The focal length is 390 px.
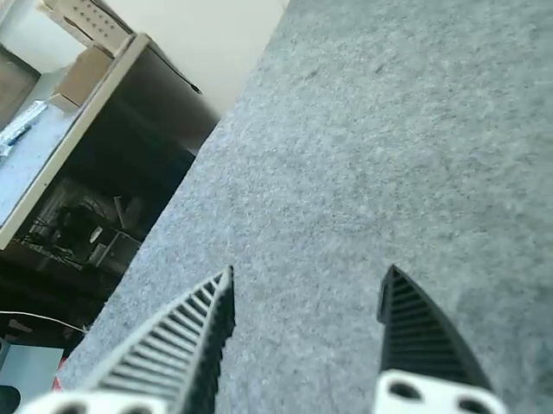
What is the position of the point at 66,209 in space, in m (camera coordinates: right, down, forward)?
(-0.678, 0.000, 1.268)

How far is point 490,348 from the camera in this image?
0.17m

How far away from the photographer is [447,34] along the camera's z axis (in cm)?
26.5

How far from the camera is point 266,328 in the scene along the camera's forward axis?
0.786 feet

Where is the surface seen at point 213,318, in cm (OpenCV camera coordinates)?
(-1.6, 2.8, 10.0)

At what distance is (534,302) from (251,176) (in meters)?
0.21

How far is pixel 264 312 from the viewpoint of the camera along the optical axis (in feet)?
0.81

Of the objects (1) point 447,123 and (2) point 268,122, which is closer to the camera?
(1) point 447,123

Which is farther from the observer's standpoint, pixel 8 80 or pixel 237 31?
pixel 8 80

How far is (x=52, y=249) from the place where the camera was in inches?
51.09

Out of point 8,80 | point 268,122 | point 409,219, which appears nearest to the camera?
point 409,219

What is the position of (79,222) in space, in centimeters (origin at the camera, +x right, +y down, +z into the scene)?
(-65.8, 4.7, 131.2)

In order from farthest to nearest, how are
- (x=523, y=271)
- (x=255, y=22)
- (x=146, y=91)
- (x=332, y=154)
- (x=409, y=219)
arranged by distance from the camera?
(x=146, y=91) → (x=255, y=22) → (x=332, y=154) → (x=409, y=219) → (x=523, y=271)

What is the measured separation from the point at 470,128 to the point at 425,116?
3.0 centimetres

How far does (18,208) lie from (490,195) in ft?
3.35

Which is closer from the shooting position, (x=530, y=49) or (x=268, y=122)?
(x=530, y=49)

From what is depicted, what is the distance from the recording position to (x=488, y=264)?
181 millimetres

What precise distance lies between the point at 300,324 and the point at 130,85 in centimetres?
114.7

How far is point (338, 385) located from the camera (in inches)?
7.77

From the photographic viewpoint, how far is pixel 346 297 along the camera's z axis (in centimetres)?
21.7

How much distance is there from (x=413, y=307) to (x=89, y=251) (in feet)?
4.74

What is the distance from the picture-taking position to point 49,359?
3.396ft

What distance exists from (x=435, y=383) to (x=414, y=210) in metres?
0.15
